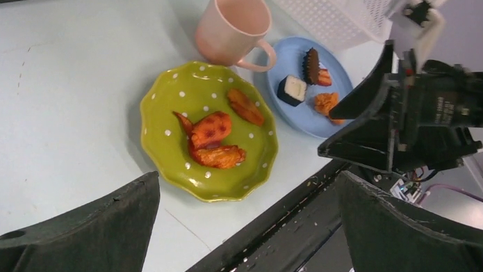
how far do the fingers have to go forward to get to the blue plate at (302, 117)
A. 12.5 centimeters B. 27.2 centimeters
B
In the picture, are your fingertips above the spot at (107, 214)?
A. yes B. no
A
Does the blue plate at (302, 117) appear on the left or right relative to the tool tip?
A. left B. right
B
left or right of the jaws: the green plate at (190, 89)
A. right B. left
B
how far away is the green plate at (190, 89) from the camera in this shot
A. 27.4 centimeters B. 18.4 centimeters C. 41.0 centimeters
C
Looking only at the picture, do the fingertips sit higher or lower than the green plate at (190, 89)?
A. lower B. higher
A
